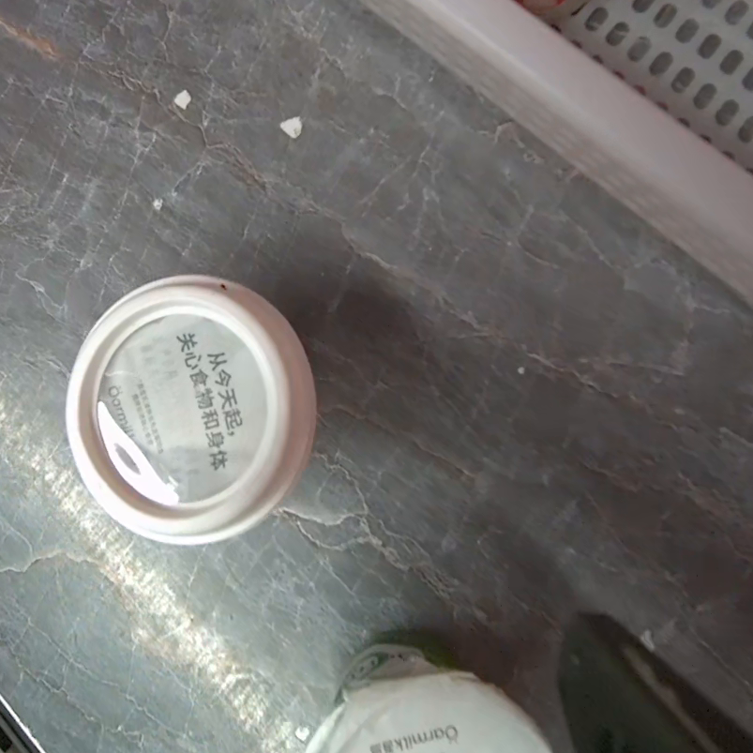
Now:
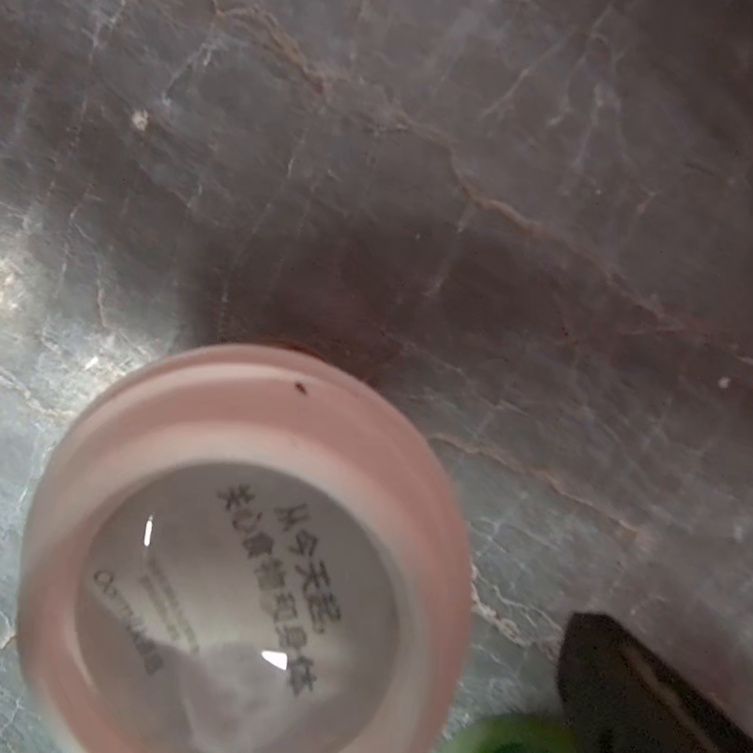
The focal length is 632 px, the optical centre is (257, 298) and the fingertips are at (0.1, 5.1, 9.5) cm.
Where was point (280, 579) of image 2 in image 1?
[210, 401]
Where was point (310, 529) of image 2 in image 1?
[227, 369]
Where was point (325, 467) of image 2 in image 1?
[238, 319]
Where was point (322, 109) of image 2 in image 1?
[265, 199]
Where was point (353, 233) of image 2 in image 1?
[282, 271]
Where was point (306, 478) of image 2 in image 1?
[227, 325]
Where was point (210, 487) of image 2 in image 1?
[173, 332]
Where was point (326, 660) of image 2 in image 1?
[233, 450]
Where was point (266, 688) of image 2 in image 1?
[198, 464]
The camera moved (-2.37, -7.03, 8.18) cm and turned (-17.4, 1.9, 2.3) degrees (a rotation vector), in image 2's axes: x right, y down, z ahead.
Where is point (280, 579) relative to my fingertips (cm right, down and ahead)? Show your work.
Match in image 1: (210, 401)
Lens distortion: small
Without the rotation = (210, 401) rotated by (17.4, -1.9, -2.3) degrees = (189, 210)
Parallax in y = 210 − 579 = -369 px
Pixels from centre = 210 − 298 = -88 px
Depth = (focal length × move down − pixels from centre × move ahead) / parallax = (632 × (-7.03) − (-88) × 8.18) / (-369) = (-4442.96 − (-719.84)) / (-369) = -3723.12 / (-369) = 10.1 cm
Right of the camera ≈ 0.4 cm
Down from the camera ≈ 4.2 cm
From the fingertips = (right, down, depth) − fingertips = (0.4, 4.2, 10.1) − (0.1, 5.1, 9.5) = (0.3, -0.9, 0.6) cm
Between the fingers? maybe
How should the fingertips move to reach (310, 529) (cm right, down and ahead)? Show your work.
Match in image 1: (227, 369)
Lens distortion: small
Without the rotation = (227, 369) rotated by (17.4, -1.9, -2.3) degrees = (204, 177)
Parallax in y = 177 − 529 = -352 px
Pixels from centre = 177 − 298 = -121 px
Depth = (focal length × move down − pixels from centre × move ahead) / parallax = (632 × (-7.03) − (-121) × 8.18) / (-352) = (-4442.96 − (-989.78)) / (-352) = -3453.18 / (-352) = 9.8 cm
Right of the camera ≈ 0.8 cm
Down from the camera ≈ 3.4 cm
From the fingertips = (right, down, depth) − fingertips = (0.8, 3.4, 9.8) − (0.1, 5.1, 9.5) = (0.7, -1.7, 0.3) cm
Between the fingers? maybe
